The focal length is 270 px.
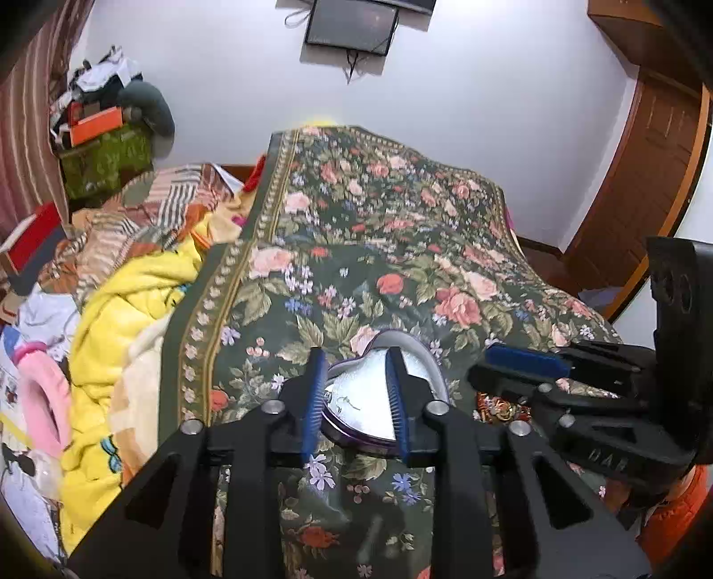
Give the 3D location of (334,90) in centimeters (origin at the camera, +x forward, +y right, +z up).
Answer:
(110.1, -11.3, 97.5)

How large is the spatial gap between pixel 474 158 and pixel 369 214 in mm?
1257

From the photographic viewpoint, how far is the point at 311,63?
3.234 ft

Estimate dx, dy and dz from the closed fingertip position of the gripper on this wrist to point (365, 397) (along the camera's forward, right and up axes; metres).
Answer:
(0.053, 0.006, -0.043)

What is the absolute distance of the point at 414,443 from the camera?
0.221 feet

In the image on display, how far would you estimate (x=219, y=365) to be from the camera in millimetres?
187

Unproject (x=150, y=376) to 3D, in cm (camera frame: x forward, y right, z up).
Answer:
(18.2, -18.4, -8.0)

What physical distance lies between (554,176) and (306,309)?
2.068 metres

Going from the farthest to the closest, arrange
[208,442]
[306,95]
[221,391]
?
[306,95] → [221,391] → [208,442]

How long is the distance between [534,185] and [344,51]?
149.1 centimetres

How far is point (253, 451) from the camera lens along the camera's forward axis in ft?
0.197

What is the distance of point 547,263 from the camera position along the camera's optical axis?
1819 millimetres

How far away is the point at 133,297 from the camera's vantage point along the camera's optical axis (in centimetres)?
26.0

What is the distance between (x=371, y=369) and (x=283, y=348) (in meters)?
0.073

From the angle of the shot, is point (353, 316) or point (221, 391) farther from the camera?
point (353, 316)

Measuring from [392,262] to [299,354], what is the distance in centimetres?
15.2

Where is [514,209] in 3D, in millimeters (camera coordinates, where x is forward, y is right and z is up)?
(1670, 1118, 555)

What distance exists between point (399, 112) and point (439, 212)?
93.0cm

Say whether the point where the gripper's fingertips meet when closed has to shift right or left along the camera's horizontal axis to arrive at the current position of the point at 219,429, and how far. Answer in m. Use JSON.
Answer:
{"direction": "left", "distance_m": 0.043}

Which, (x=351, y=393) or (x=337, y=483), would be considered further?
(x=351, y=393)

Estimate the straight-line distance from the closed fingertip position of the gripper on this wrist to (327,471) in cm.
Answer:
9.2

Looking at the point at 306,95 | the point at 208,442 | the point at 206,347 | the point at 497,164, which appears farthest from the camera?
the point at 497,164

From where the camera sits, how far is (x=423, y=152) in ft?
4.533

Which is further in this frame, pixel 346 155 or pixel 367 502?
pixel 346 155

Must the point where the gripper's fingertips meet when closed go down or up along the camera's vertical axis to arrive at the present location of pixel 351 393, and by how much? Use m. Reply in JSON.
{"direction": "down", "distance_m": 0.041}

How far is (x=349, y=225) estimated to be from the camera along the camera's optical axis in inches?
20.32

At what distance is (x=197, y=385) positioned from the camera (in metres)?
0.178
